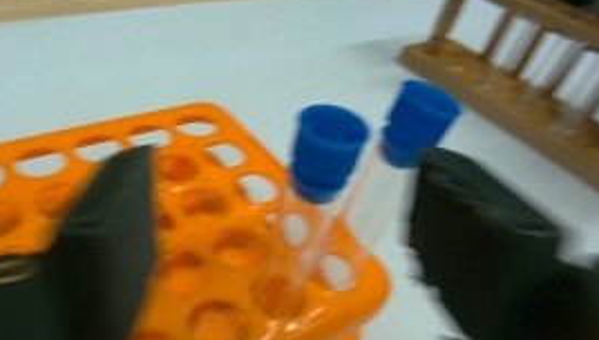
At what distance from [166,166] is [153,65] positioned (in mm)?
165

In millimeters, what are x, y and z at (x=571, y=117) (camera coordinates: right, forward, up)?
(194, 375, 38)

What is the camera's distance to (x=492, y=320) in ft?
0.25

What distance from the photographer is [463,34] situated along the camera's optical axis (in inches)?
20.40

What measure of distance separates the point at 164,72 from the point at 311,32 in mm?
161

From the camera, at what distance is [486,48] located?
0.43m

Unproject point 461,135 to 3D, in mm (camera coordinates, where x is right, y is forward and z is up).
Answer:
(113, 359, 25)

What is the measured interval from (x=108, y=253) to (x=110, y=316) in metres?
0.01

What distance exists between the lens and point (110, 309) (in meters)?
0.07

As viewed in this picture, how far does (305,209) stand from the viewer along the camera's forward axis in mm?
121

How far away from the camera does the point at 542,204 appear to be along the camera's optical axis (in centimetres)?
31.6

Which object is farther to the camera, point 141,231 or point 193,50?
point 193,50

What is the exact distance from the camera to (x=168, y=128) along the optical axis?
20.6cm

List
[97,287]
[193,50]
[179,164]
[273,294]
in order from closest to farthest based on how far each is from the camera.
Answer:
1. [97,287]
2. [273,294]
3. [179,164]
4. [193,50]

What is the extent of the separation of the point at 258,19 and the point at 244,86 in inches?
4.73

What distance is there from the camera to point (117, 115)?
28.1 centimetres

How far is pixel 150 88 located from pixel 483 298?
0.903ft

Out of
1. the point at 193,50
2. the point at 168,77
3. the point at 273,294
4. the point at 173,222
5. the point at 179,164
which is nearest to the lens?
the point at 273,294

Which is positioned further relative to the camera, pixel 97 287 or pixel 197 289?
pixel 197 289

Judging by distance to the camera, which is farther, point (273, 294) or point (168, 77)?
point (168, 77)

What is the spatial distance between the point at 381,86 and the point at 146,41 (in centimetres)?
18.5

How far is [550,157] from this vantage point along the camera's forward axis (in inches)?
14.14

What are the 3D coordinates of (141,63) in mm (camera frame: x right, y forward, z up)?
(-112, 332, 75)
